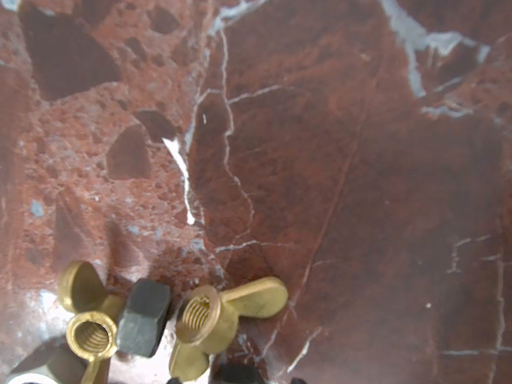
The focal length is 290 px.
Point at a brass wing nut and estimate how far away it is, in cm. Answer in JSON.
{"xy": [213, 310], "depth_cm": 8.5}
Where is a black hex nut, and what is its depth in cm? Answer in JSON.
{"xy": [142, 322], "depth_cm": 8.1}
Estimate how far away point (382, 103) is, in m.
0.09
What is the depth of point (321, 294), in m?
0.10
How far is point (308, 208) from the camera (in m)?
0.10
